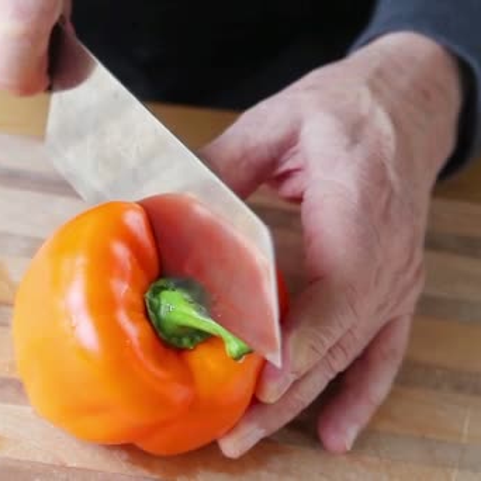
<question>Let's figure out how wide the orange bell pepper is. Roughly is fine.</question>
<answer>about 9cm</answer>
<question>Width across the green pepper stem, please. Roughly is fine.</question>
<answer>about 2cm</answer>
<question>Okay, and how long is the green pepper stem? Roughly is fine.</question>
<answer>about 4cm</answer>
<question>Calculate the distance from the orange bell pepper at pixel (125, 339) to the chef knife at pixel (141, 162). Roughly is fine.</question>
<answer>about 7cm</answer>
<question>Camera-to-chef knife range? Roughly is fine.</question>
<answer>about 52cm</answer>
